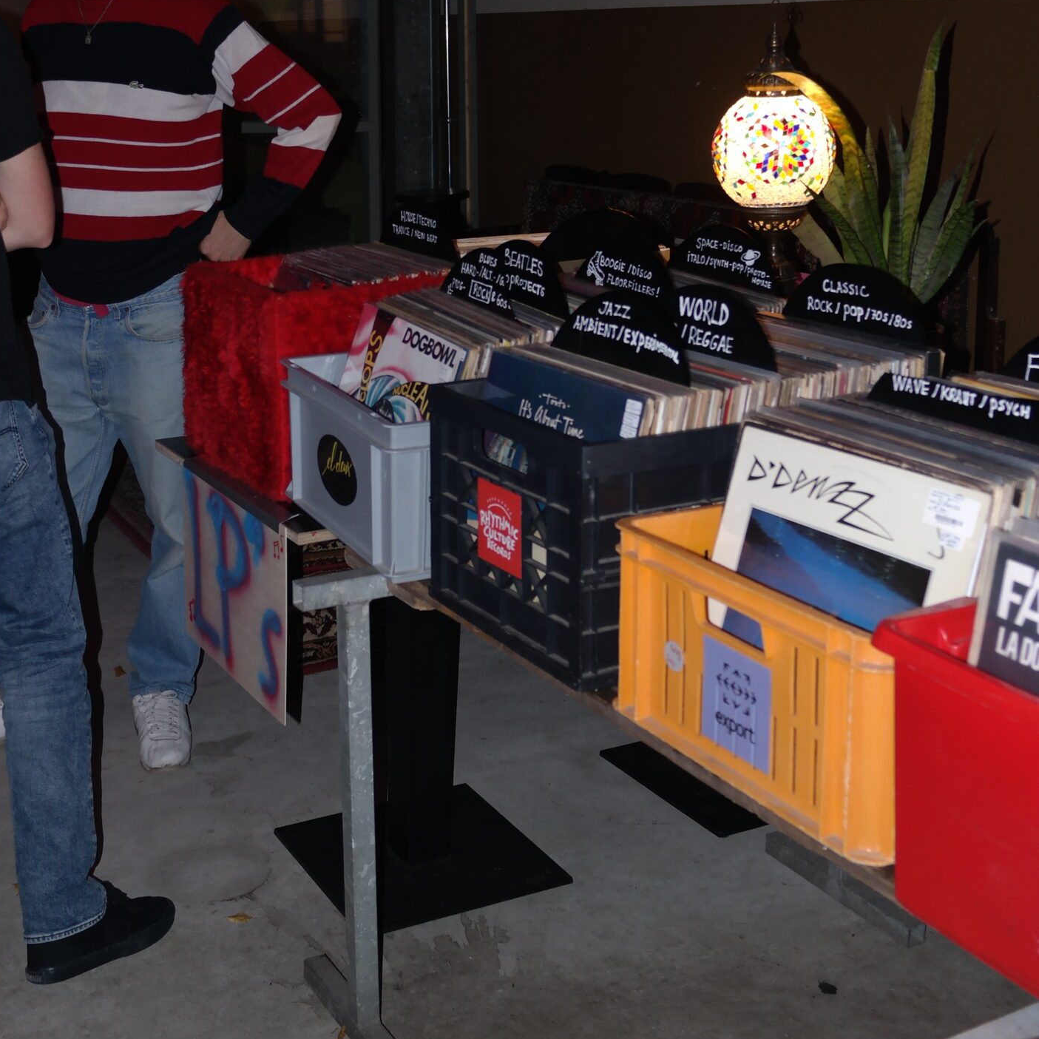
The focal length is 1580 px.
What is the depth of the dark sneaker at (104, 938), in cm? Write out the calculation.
Edges: (26, 959), (174, 903)
Real span across the line of sight ~ 25.9 cm
Span in the image = sqrt((174 - 26)**2 + (959 - 903)**2) = 158 px
Distance = focal length * real span / span in the image = 1580 * 25.9 / 158 = 259.0 cm
